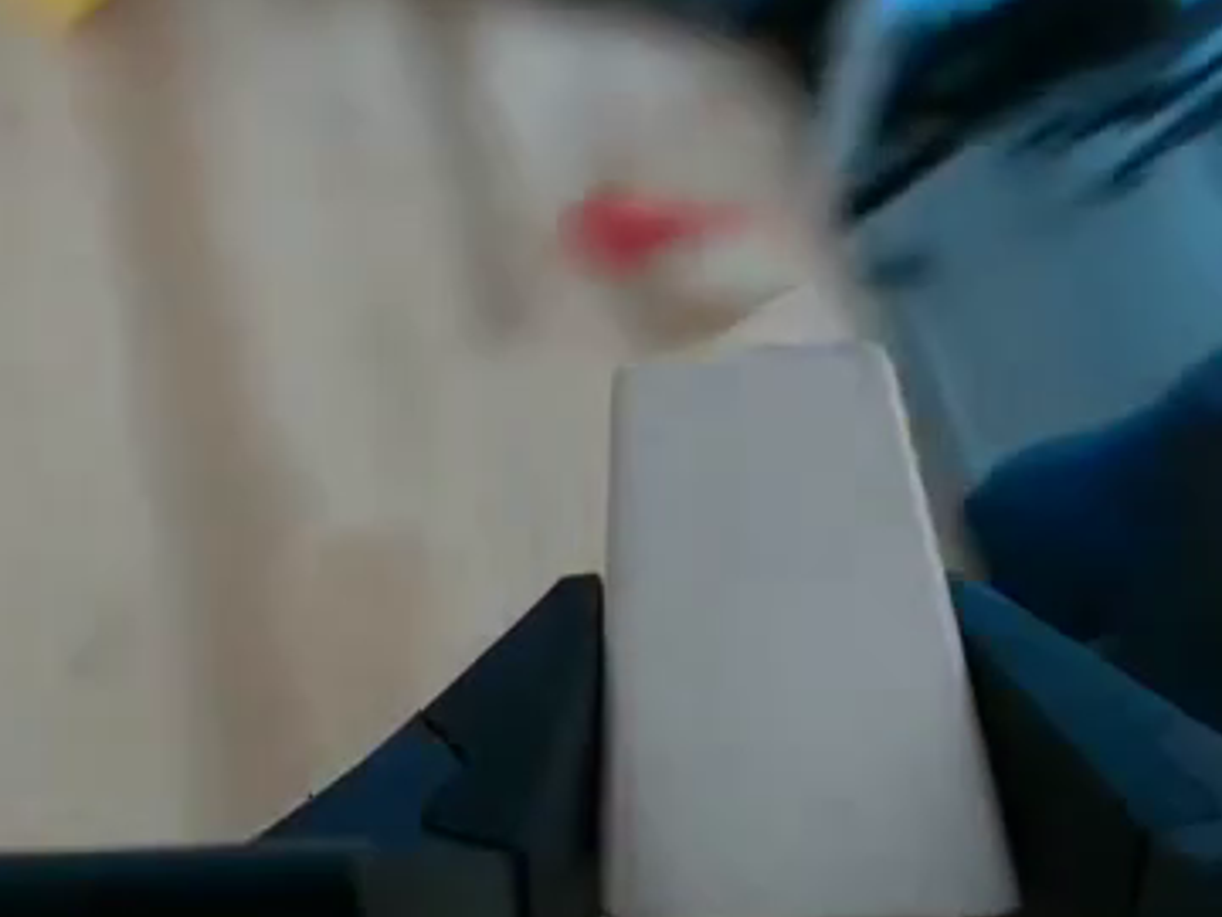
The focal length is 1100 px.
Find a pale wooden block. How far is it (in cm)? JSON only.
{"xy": [799, 810], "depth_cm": 8.0}
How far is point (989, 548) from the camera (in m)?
0.612
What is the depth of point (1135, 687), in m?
0.080
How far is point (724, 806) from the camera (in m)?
0.080
